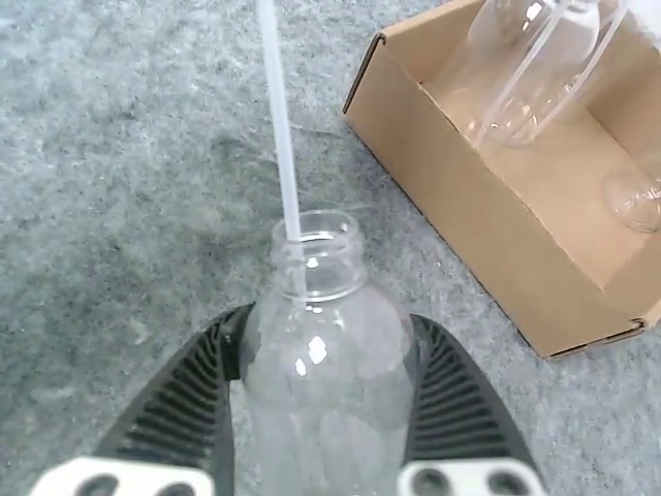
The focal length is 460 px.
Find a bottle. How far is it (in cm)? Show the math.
Position in the image: (328, 350)
Edge pixels: (241, 353), (416, 353)
Size in the image = 416 - 241 = 175 px
Physical size ≈ 4.5 cm
Distance from the camera = focal length · physical size / size in the image = 460 · 4.5 / 175 = 11.8 cm
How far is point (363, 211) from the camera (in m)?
0.219
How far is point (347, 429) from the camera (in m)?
0.114
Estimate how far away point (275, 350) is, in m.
0.115
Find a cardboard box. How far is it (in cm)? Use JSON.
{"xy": [522, 214], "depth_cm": 18.5}
